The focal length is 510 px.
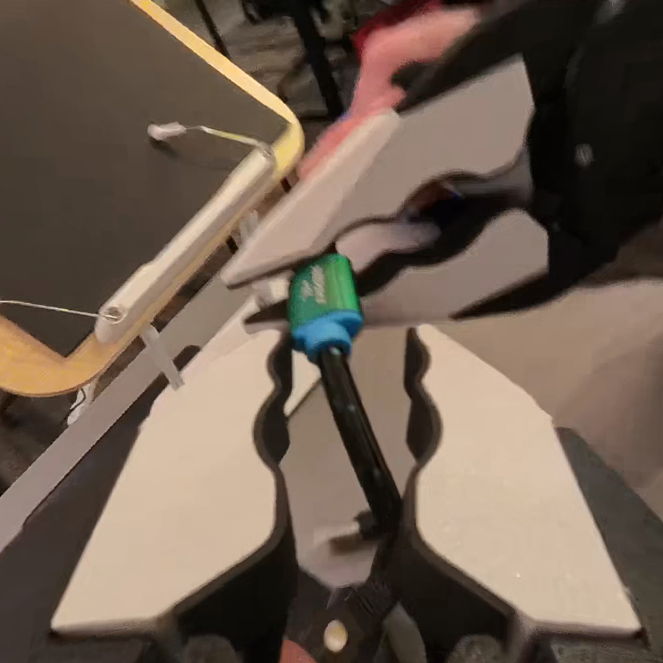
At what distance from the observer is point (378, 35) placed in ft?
0.625

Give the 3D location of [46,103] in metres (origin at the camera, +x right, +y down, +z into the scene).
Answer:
(-0.221, -0.175, 0.424)

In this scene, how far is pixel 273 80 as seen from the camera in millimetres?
3723

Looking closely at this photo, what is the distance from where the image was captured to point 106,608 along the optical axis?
6.2 cm

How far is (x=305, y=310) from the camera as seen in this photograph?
131 millimetres

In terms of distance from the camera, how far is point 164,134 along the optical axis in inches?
16.94

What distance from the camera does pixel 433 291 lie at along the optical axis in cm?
15.8

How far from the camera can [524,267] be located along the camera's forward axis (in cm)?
16.9

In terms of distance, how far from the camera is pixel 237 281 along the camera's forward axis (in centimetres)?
14.3

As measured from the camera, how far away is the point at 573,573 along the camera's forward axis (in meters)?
0.064

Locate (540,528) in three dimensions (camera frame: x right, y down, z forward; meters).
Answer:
(0.030, 0.029, 0.070)

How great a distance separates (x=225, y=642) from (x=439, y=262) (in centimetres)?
12.3

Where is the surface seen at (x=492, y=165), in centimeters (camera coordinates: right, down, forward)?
(4.7, -4.7, 15.2)

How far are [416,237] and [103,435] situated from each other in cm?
49.0
